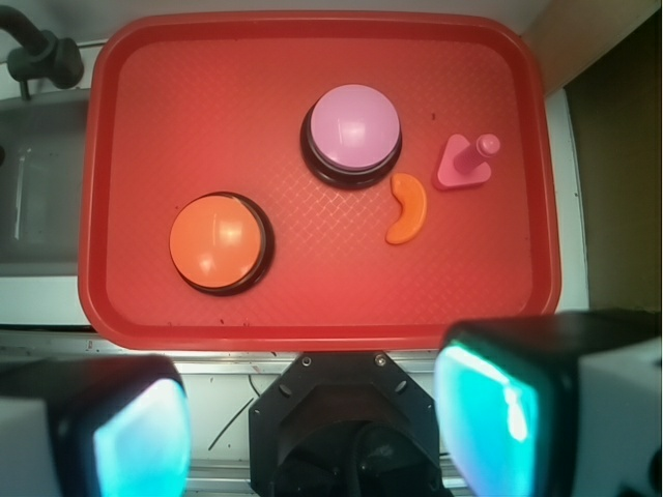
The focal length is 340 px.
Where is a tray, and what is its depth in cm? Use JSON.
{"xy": [311, 322], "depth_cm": 29.7}
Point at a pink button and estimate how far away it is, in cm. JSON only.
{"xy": [355, 127], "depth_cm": 28.0}
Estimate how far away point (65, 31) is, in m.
0.316
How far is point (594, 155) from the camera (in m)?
0.297
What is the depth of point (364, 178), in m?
0.294
